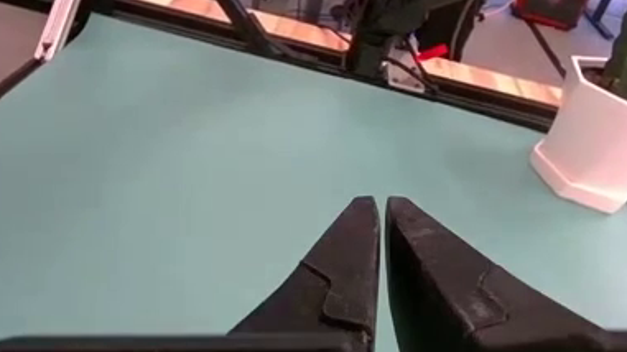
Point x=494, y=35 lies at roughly 345 cm from the camera.
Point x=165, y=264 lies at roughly 43 cm from the camera.
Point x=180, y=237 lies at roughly 45 cm from the camera.
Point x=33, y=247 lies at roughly 42 cm from the camera.
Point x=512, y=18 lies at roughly 376 cm from the camera.
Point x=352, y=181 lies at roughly 56 cm from the camera.
